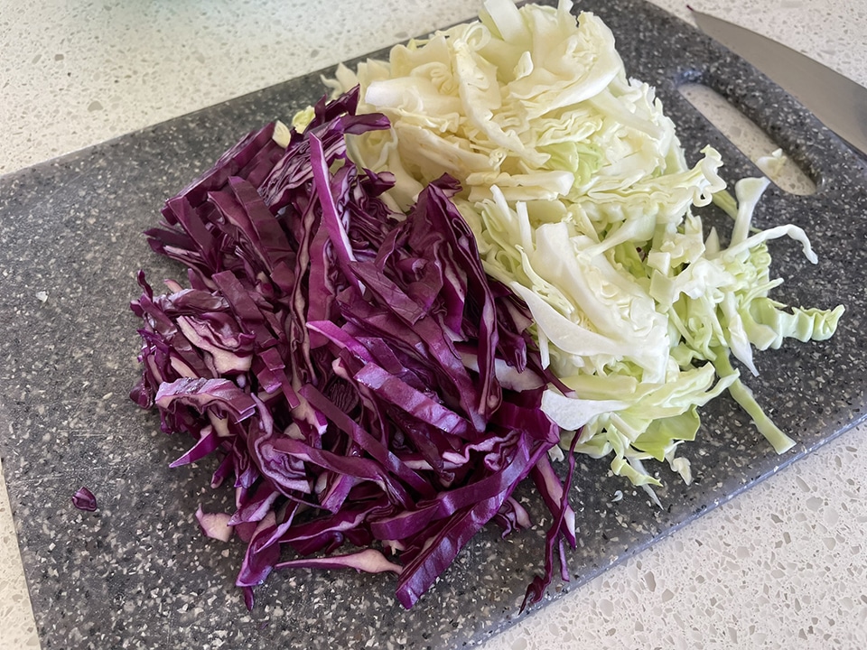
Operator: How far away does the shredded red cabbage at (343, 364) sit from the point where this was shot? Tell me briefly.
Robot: 405 mm or so.
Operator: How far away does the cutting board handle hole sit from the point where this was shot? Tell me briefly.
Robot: 537 mm or so.
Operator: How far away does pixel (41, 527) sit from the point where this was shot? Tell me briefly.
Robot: 420 mm or so.
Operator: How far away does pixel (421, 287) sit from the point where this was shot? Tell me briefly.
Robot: 414 mm or so.
